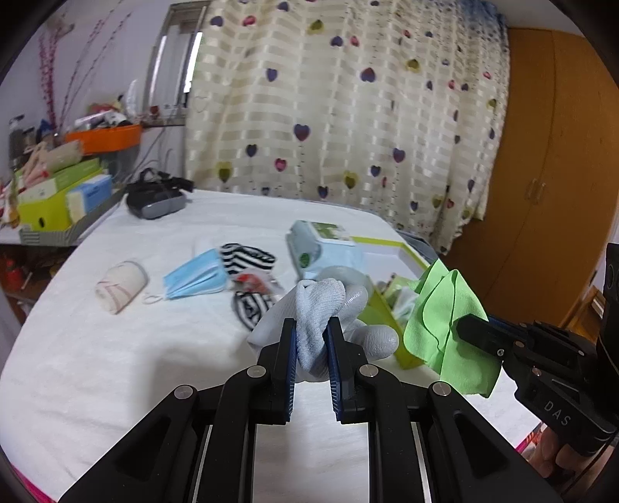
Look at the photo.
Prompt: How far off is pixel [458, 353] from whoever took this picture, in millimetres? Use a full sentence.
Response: Measured from the camera, pixel [458, 353] is 136 millimetres away.

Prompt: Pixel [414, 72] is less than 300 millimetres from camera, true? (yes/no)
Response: no

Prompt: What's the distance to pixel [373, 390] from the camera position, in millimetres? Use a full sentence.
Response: The distance between the lens and pixel [373, 390] is 69 millimetres.

